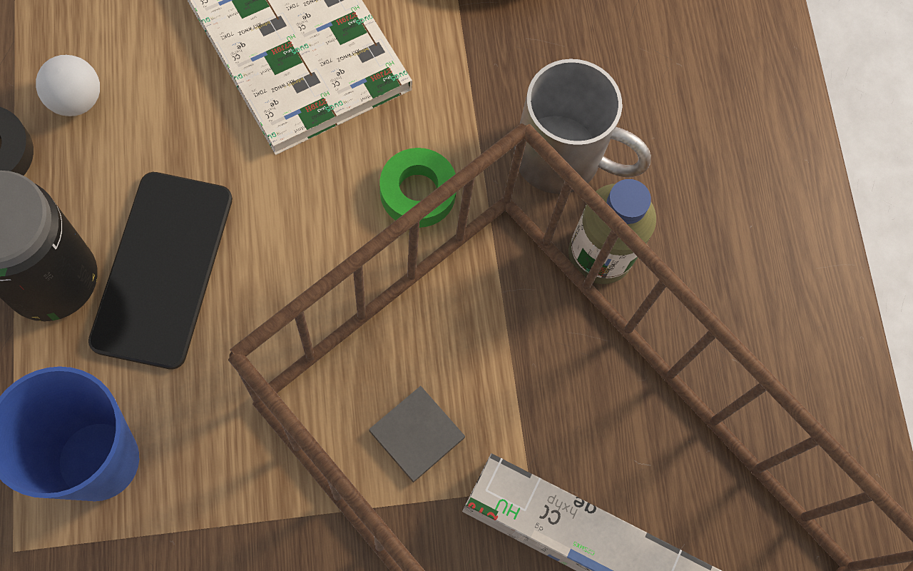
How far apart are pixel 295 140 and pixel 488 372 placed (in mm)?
252

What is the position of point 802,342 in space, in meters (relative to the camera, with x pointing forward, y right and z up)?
(0.861, 0.279, -0.046)

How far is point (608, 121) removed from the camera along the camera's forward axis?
2.805 ft

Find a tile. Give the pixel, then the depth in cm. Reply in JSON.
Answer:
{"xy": [416, 434], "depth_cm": 80.8}

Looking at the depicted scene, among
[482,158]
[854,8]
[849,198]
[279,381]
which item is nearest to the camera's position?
[482,158]

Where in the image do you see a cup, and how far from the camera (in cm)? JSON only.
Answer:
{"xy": [65, 437], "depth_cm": 79.1}

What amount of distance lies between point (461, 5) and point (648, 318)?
1.065 feet

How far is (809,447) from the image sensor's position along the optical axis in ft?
2.340

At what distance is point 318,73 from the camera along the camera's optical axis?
0.893m

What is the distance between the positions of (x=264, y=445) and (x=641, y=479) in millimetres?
289

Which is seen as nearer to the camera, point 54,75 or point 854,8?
point 54,75

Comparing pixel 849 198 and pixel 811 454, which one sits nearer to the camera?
pixel 811 454

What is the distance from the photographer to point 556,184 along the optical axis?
87.3 centimetres

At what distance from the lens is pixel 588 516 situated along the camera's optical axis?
0.765m

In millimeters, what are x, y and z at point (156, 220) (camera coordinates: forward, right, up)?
(852, -240, 52)

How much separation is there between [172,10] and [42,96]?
0.142 meters

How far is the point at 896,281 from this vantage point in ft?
5.923

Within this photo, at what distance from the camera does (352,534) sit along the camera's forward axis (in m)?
0.791

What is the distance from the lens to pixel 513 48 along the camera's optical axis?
3.062 ft
